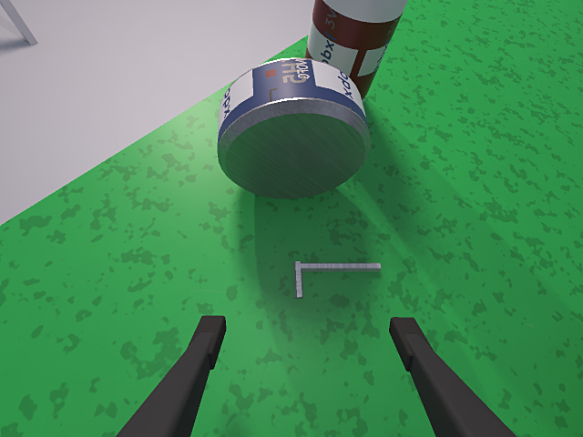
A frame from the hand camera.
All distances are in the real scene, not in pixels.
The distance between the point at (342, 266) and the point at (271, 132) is 9 cm.
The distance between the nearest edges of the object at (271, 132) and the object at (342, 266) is 4 cm.
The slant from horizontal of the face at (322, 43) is 90 degrees.
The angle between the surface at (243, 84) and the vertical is 50 degrees.
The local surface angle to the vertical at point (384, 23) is 1 degree.
